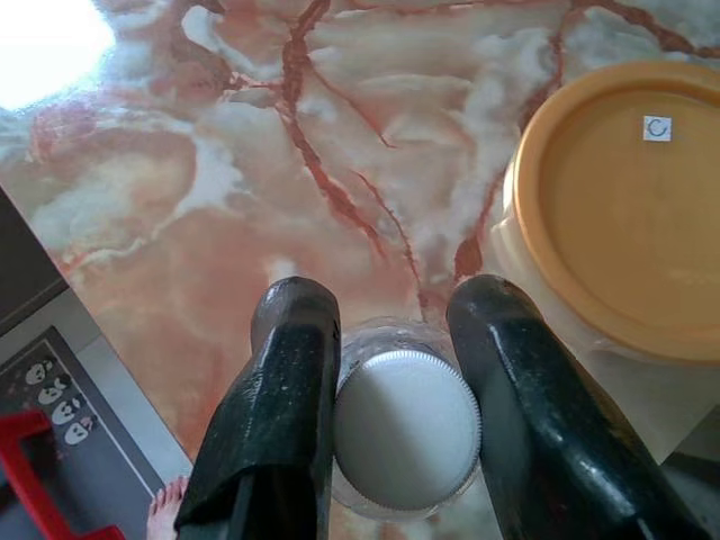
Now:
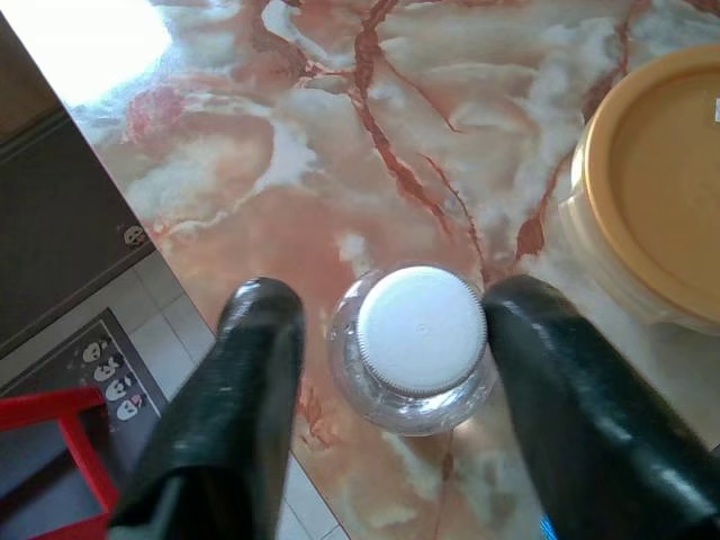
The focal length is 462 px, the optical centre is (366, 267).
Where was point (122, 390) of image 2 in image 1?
[70, 413]
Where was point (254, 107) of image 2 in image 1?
[174, 123]
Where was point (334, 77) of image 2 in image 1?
[261, 89]
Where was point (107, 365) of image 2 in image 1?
[53, 386]
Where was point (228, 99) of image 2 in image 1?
[146, 114]
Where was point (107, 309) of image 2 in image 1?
[51, 328]
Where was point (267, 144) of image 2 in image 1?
[188, 163]
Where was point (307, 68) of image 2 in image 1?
[232, 80]
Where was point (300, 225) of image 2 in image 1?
[226, 251]
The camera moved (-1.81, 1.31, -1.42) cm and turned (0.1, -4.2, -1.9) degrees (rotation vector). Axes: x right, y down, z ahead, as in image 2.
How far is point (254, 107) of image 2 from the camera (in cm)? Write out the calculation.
Match in image 1: (174, 123)
Lens distortion: small
Corrected for the turn = (174, 123) rotated by (-0.1, 4.2, 1.9) degrees = (217, 122)
Shift in x = 217 - 254 = -37 px
Pixels from centre = 217 - 366 = -149 px
Depth = (focal length * move right - pixels from centre * move ahead) / shift = (462 * (-1.81) - (-149) * (-1.42)) / (-37) = (-836.22 - 211.58) / (-37) = -1047.8 / (-37) = 28.3 cm
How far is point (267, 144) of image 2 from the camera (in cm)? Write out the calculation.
Match in image 1: (188, 163)
Lens distortion: small
Corrected for the turn = (188, 163) rotated by (-0.1, 4.2, 1.9) degrees = (229, 161)
Shift in x = 229 - 267 = -38 px
Pixels from centre = 229 - 366 = -137 px
Depth = (focal length * move right - pixels from centre * move ahead) / shift = (462 * (-1.81) - (-137) * (-1.42)) / (-38) = (-836.22 - 194.54) / (-38) = -1030.76 / (-38) = 27.1 cm
